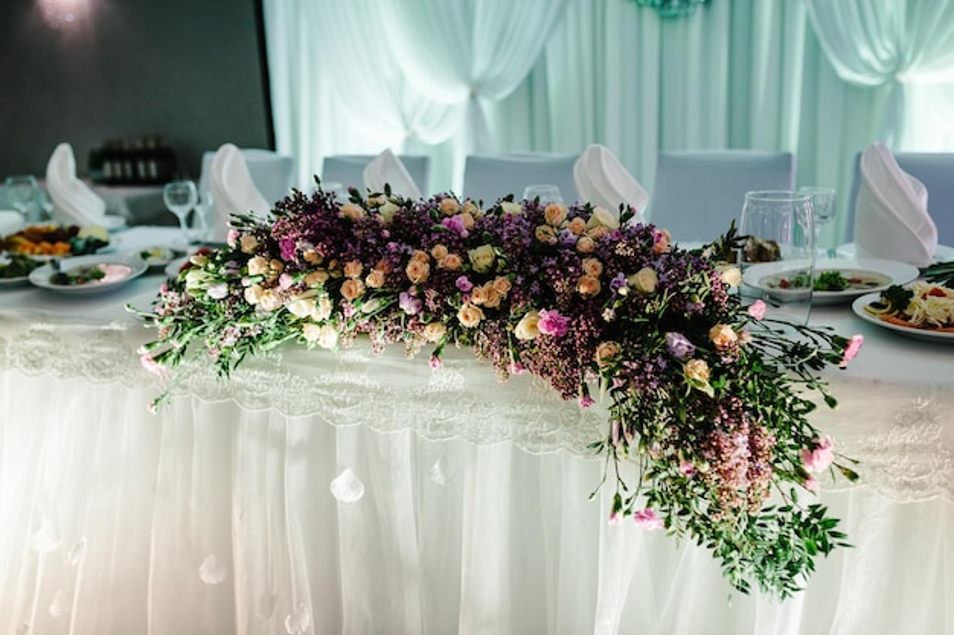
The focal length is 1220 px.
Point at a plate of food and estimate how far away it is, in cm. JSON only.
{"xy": [829, 279], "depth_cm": 198.8}
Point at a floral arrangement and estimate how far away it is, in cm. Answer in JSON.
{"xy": [564, 334], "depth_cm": 160.6}
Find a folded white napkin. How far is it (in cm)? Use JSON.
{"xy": [892, 212], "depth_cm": 218.6}
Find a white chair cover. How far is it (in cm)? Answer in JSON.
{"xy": [712, 189], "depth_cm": 303.6}
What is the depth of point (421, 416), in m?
1.834
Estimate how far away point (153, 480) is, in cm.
207.9
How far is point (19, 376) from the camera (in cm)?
214.5
